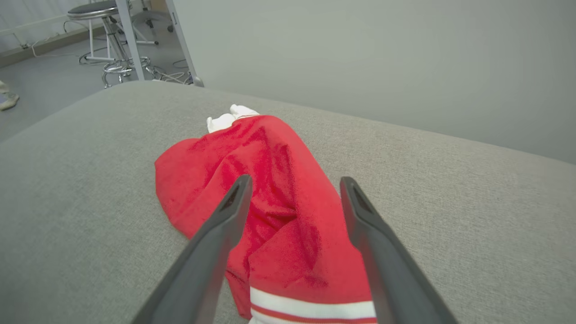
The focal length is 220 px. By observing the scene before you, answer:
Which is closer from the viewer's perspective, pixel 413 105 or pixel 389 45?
pixel 389 45

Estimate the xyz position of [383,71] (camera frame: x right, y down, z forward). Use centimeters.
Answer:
(22.9, -21.4, 52.3)

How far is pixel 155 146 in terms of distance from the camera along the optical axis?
13.34 inches

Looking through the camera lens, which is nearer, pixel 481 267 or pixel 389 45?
pixel 481 267

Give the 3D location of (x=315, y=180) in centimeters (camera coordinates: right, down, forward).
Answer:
(2.5, 1.7, 19.4)

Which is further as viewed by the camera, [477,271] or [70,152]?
[70,152]

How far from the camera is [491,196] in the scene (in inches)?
10.21

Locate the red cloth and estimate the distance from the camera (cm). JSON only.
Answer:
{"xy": [270, 180], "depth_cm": 24.4}

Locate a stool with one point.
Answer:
[96,10]

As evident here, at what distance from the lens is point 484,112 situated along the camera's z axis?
47.7 cm

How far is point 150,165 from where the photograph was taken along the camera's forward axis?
12.11 inches

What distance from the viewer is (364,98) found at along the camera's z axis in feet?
1.928

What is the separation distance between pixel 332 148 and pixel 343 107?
1.143ft

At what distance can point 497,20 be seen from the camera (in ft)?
1.223

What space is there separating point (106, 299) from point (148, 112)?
329mm

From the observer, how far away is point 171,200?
23.8 centimetres

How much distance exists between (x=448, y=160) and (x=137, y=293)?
0.404m

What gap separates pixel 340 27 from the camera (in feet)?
1.654

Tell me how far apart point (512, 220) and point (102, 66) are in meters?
2.387
